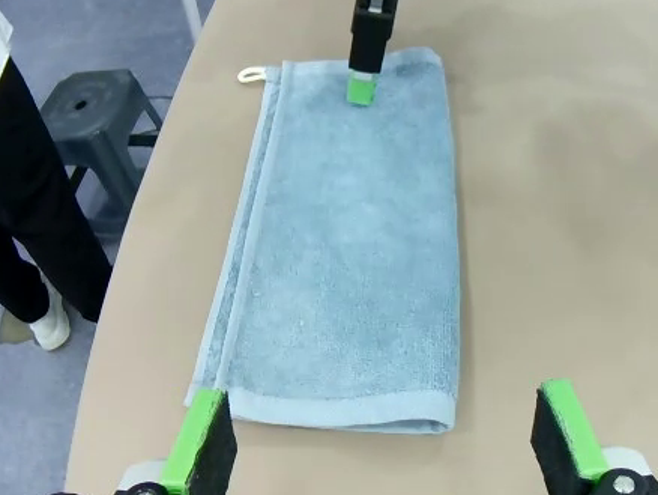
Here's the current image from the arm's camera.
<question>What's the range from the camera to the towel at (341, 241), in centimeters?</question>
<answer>40.9 centimeters.</answer>
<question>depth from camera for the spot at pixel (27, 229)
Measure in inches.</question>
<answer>35.0 inches.</answer>
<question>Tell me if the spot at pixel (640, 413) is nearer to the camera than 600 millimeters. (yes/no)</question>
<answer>Yes.</answer>
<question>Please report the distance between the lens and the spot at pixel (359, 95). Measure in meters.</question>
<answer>0.474 meters.</answer>
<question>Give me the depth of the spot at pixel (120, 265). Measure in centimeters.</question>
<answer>41.9 centimeters.</answer>
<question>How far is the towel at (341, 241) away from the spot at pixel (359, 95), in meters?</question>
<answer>0.147 meters.</answer>
